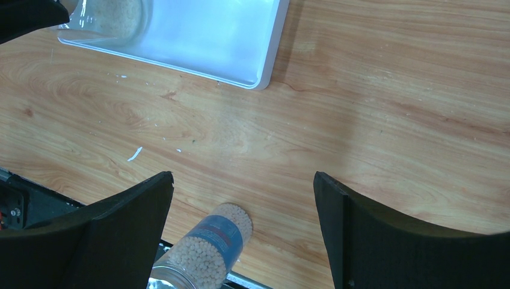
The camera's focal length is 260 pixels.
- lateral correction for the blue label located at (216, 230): Left: 3.0 centimeters.
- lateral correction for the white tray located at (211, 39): Left: 4.3 centimeters.
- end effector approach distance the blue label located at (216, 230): 2.0 centimeters.
